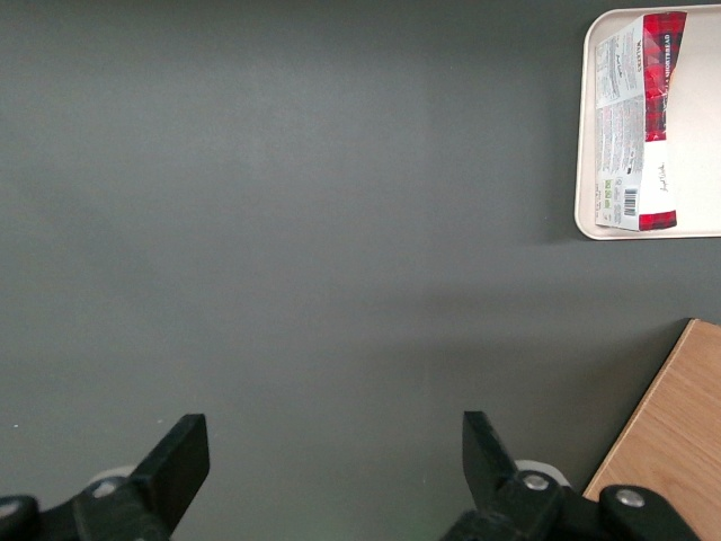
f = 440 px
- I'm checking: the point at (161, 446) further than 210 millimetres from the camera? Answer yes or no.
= No
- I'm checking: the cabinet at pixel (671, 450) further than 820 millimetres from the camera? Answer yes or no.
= No
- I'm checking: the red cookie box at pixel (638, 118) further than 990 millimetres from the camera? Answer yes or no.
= No
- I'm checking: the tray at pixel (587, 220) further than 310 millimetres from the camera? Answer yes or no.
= Yes
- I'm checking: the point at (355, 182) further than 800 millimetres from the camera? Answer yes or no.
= No
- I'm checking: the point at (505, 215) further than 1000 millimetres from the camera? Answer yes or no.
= No
